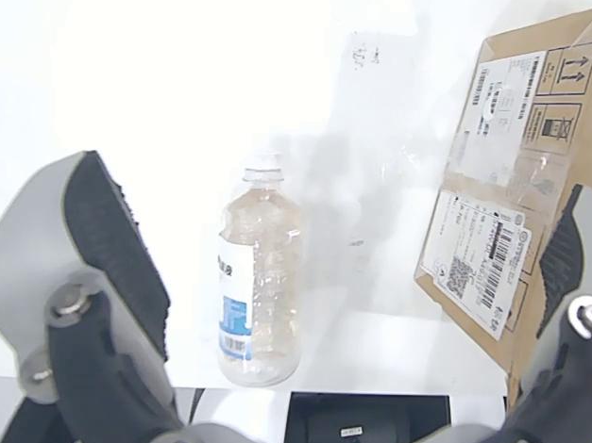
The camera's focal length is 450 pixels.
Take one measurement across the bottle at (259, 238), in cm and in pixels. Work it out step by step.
Physical size ≈ 18.3 cm
Endpoints: (259, 153), (259, 385)
Apparent size = 385 - 153 = 232 px
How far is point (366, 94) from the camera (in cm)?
39.7
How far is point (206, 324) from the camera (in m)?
0.394
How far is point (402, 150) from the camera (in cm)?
41.2
